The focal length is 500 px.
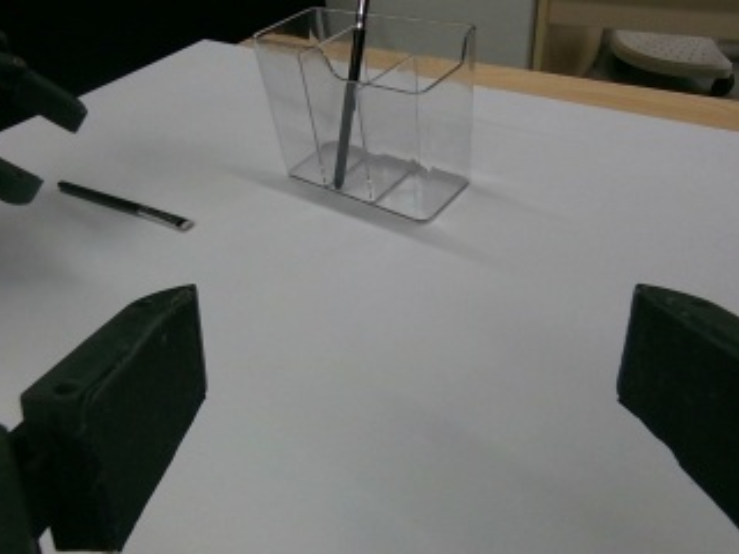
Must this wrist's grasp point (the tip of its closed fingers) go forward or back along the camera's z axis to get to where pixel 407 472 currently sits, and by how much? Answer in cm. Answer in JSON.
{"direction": "forward", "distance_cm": 9.0}

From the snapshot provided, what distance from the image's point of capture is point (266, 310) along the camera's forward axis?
278 mm

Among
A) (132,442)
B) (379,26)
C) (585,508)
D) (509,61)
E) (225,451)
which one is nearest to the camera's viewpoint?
(132,442)

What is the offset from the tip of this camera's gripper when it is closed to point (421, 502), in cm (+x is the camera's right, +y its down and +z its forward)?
(1.2, 8.0, 8.0)

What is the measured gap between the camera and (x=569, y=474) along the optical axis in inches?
7.66

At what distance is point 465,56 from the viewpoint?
0.905 ft

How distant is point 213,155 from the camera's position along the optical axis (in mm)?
414

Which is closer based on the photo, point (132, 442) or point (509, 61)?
point (132, 442)

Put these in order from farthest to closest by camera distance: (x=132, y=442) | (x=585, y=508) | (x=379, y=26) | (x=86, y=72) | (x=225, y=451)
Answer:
(x=86, y=72)
(x=379, y=26)
(x=225, y=451)
(x=585, y=508)
(x=132, y=442)

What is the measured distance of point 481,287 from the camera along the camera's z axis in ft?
0.894

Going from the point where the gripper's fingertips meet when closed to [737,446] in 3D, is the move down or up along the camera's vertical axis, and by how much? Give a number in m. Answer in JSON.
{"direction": "down", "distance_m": 0.018}

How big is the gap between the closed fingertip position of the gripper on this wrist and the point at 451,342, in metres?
0.142

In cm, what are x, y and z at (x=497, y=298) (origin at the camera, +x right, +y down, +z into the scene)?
(6.7, 1.2, 26.5)

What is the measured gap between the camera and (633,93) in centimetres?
45.5

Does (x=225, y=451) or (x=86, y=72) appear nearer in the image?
(x=225, y=451)

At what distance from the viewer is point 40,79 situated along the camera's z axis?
0.322 metres

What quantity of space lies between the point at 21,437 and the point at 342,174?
0.943ft

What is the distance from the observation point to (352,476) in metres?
0.203

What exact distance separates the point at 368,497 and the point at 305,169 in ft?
0.767

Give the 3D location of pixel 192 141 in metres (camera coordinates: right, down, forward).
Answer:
(-0.155, -0.118, 0.437)

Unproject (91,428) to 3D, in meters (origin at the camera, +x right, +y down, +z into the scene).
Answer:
(-0.034, 0.018, 0.061)

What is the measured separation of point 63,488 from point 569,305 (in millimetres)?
239

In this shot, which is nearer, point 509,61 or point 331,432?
point 331,432

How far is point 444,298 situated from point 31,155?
415 millimetres

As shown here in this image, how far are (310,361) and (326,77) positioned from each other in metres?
0.161

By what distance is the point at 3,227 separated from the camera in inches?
14.51

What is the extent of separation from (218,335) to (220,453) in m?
0.070
